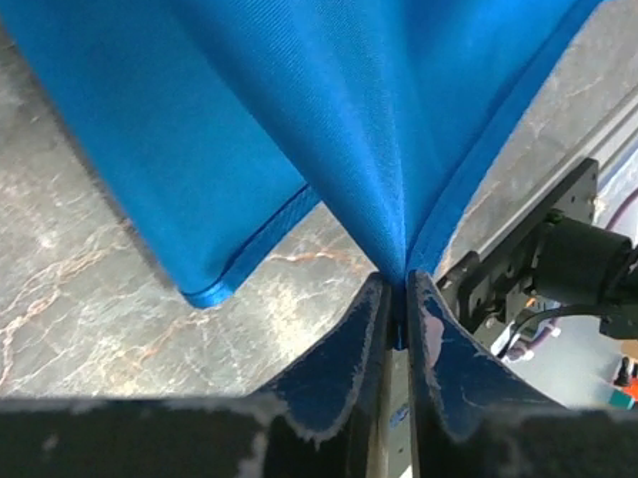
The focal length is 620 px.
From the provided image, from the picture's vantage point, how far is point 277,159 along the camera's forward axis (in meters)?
0.234

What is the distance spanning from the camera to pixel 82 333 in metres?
0.211

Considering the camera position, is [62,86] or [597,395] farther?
[597,395]

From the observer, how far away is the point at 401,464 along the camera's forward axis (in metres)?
0.397

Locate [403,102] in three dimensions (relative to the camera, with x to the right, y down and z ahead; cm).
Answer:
(2.6, -4.2, 18.5)

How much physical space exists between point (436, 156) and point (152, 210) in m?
0.093

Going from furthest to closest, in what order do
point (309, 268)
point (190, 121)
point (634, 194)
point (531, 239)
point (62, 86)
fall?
1. point (634, 194)
2. point (531, 239)
3. point (309, 268)
4. point (190, 121)
5. point (62, 86)

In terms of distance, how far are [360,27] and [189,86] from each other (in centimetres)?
7.0

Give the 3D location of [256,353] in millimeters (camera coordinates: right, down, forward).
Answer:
(-26, 48, 273)

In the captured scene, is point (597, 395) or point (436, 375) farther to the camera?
point (597, 395)

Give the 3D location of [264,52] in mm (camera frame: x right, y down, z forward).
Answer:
(-11, -40, 132)

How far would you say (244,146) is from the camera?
0.728 feet

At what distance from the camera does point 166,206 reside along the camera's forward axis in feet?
0.692

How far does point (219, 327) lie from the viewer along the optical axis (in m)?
0.252

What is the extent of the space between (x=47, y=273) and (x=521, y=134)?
297 millimetres

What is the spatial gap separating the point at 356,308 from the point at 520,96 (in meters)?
0.142

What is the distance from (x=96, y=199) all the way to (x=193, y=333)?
70mm

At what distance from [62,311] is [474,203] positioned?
24.7 centimetres

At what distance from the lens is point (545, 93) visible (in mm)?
396

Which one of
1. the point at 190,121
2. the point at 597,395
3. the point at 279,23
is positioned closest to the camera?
the point at 279,23

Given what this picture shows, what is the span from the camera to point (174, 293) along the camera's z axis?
0.232 metres

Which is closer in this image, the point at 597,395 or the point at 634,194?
the point at 634,194

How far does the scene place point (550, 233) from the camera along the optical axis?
0.428 m
